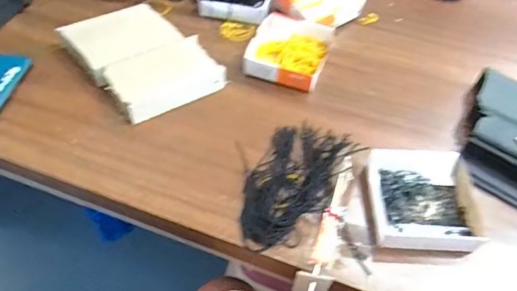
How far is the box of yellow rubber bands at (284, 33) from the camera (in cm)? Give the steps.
Edge pixels: (250, 40), (325, 61)
Physical size ~ 11.1 cm
Apparent size = sqrt((325 - 250)**2 + (61 - 40)**2) = 78 px
Focal length ~ 390 px
Distance = focal length * physical size / apparent size = 390 * 11.1 / 78 = 55.5 cm
